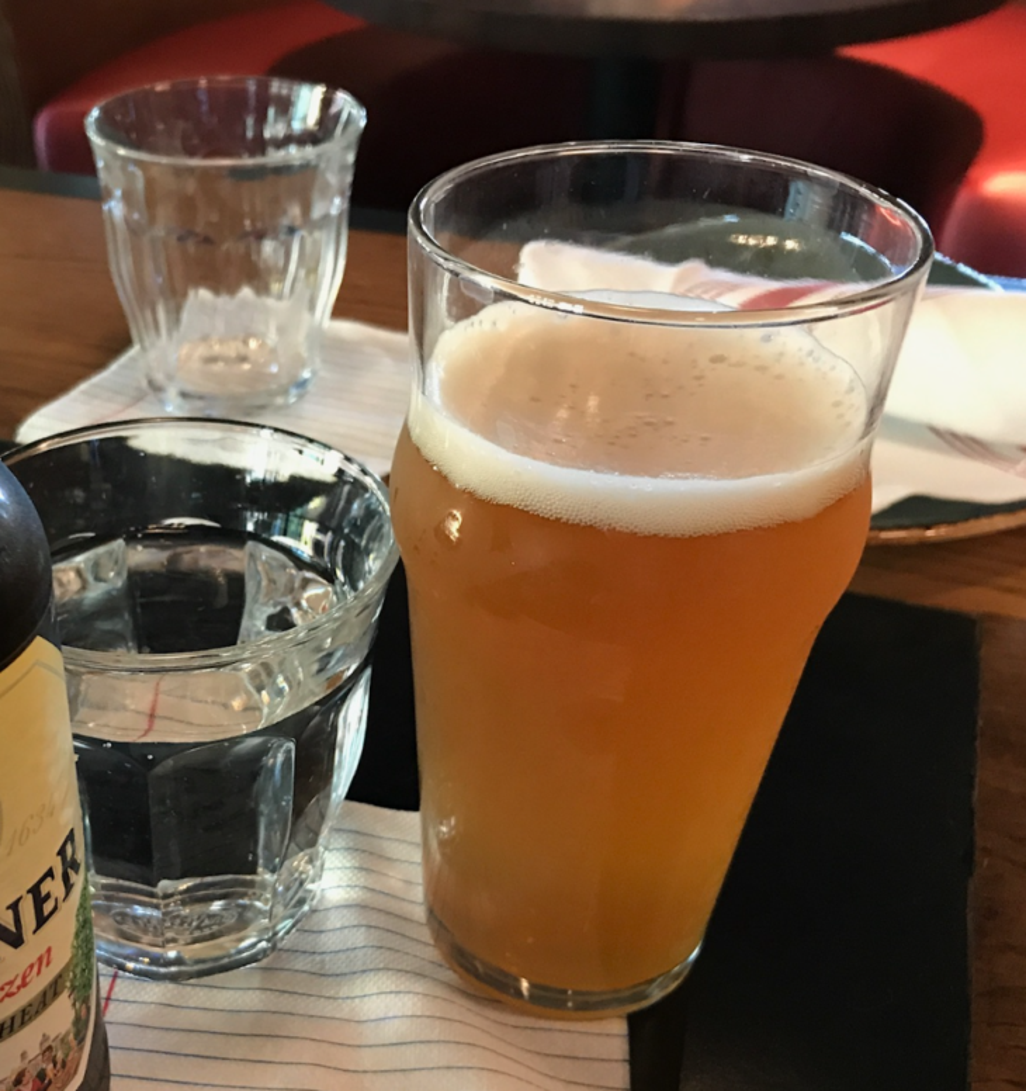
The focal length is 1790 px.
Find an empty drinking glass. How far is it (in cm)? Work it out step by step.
Position in the image: (226, 232)
Edge pixels: (226, 78), (226, 415)
Size in pixels = 415 - 78 = 337 px
Actual size: about 10.3 cm
Depth = focal length * actual size / size in pixels = 1790 * 10.3 / 337 = 54.7 cm
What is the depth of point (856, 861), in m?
0.362
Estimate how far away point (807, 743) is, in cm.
39.1
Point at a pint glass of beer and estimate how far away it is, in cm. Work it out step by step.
Position in the image: (623, 530)
Edge pixels: (539, 1008), (693, 151)
Size in pixels = sqrt((693 - 539)^2 + (1008 - 151)^2) = 871 px
Actual size: about 15.2 cm
Depth = focal length * actual size / size in pixels = 1790 * 15.2 / 871 = 31.2 cm
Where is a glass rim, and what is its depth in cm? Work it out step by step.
Position in the image: (665, 314)
Edge pixels: (408, 217), (931, 255)
Size in pixels = sqrt((931 - 408)^2 + (255 - 217)^2) = 524 px
Actual size: about 8.5 cm
Depth = focal length * actual size / size in pixels = 1790 * 8.5 / 524 = 29.0 cm
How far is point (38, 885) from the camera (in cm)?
27.7
